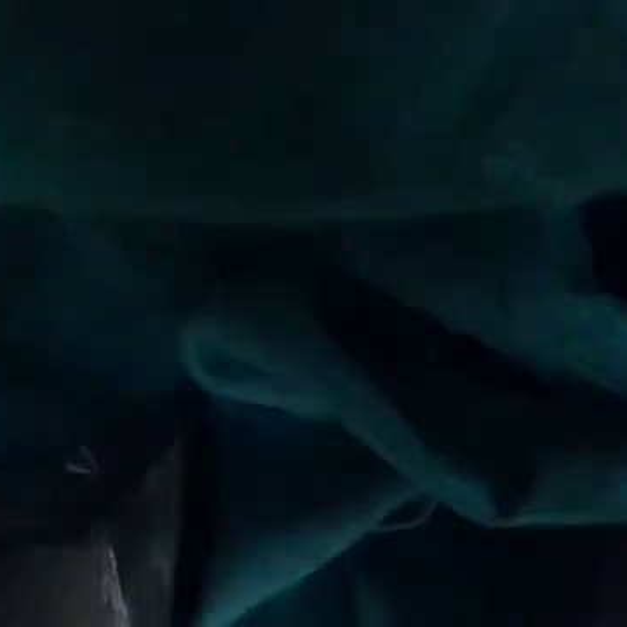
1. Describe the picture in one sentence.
A very dark close-up shows folded, rumpled teal fabric, with a greyish, slightly shiny area at the lower left.
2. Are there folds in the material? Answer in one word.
Yes
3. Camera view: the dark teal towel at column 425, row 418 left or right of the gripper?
right
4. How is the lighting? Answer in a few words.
Very dim and underexposed
